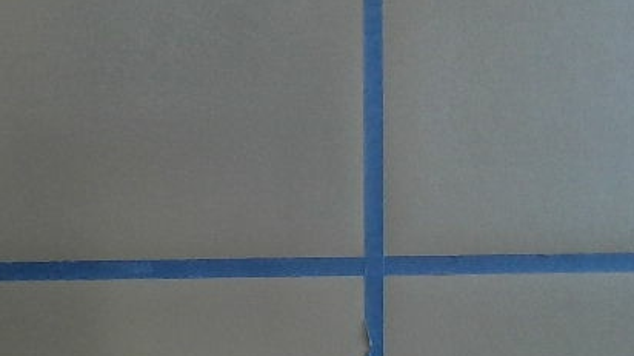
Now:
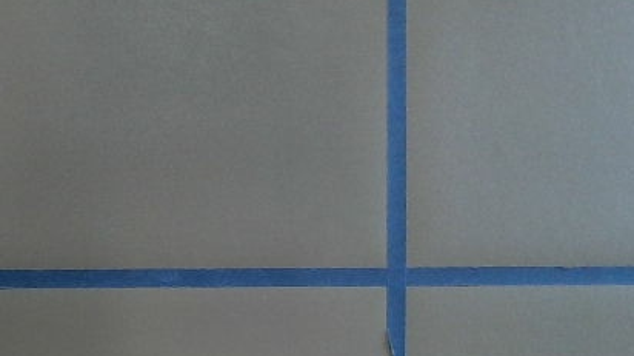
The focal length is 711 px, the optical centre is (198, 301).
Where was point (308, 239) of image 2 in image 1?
[283, 228]
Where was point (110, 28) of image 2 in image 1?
[77, 11]
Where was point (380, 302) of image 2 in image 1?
[358, 292]
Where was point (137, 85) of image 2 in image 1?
[106, 70]
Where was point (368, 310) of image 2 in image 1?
[346, 300]
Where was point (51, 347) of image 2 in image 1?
[20, 341]
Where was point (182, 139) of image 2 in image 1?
[153, 126]
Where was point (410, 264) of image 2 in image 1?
[388, 252]
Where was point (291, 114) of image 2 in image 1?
[265, 100]
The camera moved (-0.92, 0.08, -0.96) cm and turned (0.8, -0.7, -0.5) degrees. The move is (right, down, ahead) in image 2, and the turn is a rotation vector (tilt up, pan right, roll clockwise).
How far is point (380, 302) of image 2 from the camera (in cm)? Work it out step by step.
Match in image 1: (358, 292)
Lens distortion: small
Corrected for the turn = (358, 292) rotated by (-0.8, 0.7, 0.5) degrees = (367, 303)
Shift in x = 367 − 380 = -13 px
Pixels from centre = 367 − 198 = 169 px
Depth = (focal length × move right − pixels from centre × move ahead) ÷ shift = (711 × (-0.92) − 169 × (-0.96)) ÷ (-13) = (-654.12 − (-162.24)) ÷ (-13) = -491.88 ÷ (-13) = 37.8 cm
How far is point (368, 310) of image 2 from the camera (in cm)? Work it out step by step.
Match in image 1: (346, 300)
Lens distortion: small
Corrected for the turn = (346, 300) rotated by (-0.8, 0.7, 0.5) degrees = (355, 311)
Shift in x = 355 − 368 = -13 px
Pixels from centre = 355 − 198 = 157 px
Depth = (focal length × move right − pixels from centre × move ahead) ÷ shift = (711 × (-0.92) − 157 × (-0.96)) ÷ (-13) = (-654.12 − (-150.72)) ÷ (-13) = -503.4 ÷ (-13) = 38.7 cm
